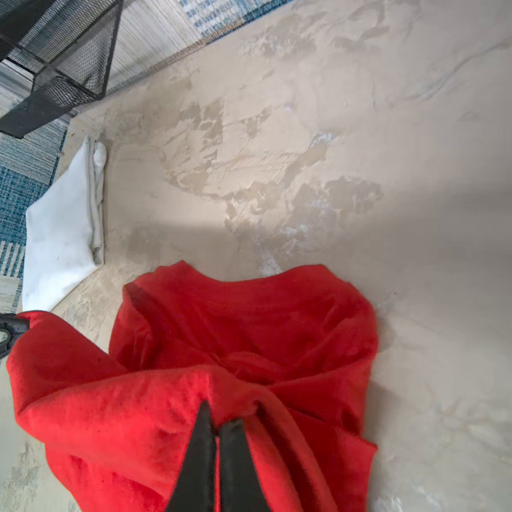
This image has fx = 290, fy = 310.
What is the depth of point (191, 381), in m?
0.099
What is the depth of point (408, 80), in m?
0.188
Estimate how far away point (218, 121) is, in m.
0.303
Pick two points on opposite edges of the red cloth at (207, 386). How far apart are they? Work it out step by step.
Real size: about 20.2 cm
Opposite edges: (12, 386), (366, 386)
Size in the image = 366 - 12 = 354 px
